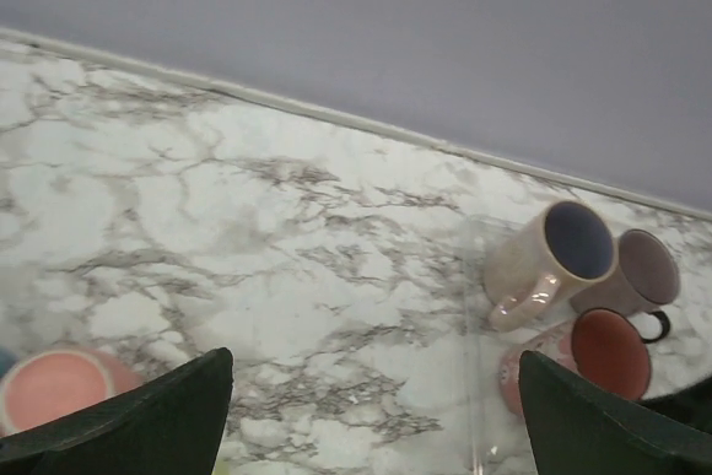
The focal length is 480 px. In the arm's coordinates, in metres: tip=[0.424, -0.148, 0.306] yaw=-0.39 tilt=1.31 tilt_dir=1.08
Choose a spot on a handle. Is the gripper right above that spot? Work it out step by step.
Handle: at (522, 307)
Going straight down, the gripper lands at: (258, 456)
Offset right in the image ≈ 0.210 m
Offset up in the image ≈ 0.129 m
Image right, in the arm's axes = (cos(yaw), sin(yaw)) = (cos(-0.39), sin(-0.39)) = (0.925, -0.380)
Image up, in the arm's axes = (-sin(yaw), cos(yaw)) = (0.380, 0.925)
Move = offset right × image right + offset up × image up = 0.210 × (0.925, -0.380) + 0.129 × (0.380, 0.925) = (0.243, 0.040) m
Target = tip + move = (0.424, -0.148) + (0.243, 0.040) = (0.667, -0.108) m
Distance to move = √(0.243² + 0.040²) = 0.246 m
Lined up (within 0.02 m)? 0.246 ≥ 0.02, so no
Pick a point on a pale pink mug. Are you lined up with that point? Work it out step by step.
Pale pink mug: at (55, 383)
Going straight down, the gripper lands at: (258, 456)
Offset right in the image ≈ -0.129 m
Offset up in the image ≈ 0.024 m
Image right, in the arm's axes = (cos(yaw), sin(yaw)) = (cos(-0.39), sin(-0.39)) = (0.925, -0.380)
Image up, in the arm's axes = (-sin(yaw), cos(yaw)) = (0.380, 0.925)
Move = offset right × image right + offset up × image up = -0.129 × (0.925, -0.380) + 0.024 × (0.380, 0.925) = (-0.110, 0.071) m
Target = tip + move = (0.424, -0.148) + (-0.110, 0.071) = (0.314, -0.077) m
Distance to move = √((-0.110)² + 0.071²) = 0.131 m
Lined up (within 0.02 m)? 0.131 ≥ 0.02, so no
